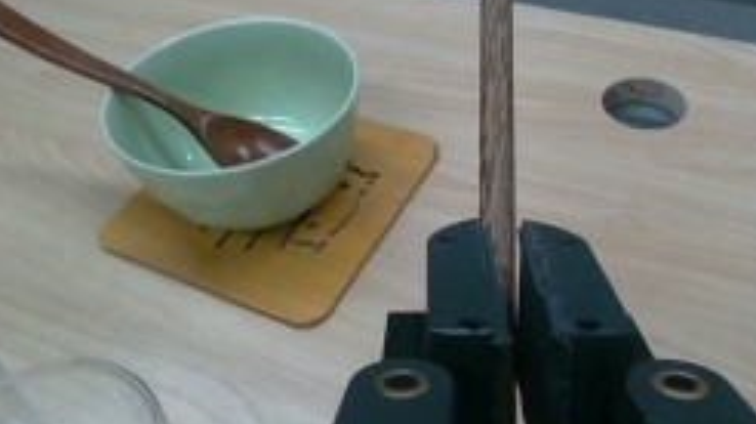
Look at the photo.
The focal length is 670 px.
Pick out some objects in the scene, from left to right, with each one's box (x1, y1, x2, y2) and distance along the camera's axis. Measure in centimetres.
- wooden coaster: [98, 120, 436, 326], 32.3 cm
- light green bowl: [101, 18, 360, 230], 36.2 cm

